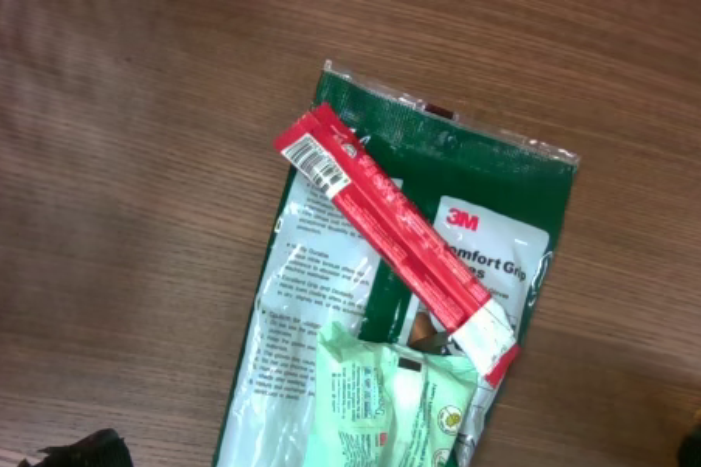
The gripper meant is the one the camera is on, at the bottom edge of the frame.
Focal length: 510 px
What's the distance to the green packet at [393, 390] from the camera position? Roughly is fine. The camera is 221 mm from the green packet at [393, 390].
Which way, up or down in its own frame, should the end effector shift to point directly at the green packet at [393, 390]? To aim directly at the green packet at [393, 390], the end effector must shift, in its own frame, down.
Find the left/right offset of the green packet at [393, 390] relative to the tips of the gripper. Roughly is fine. 10 mm left, roughly.
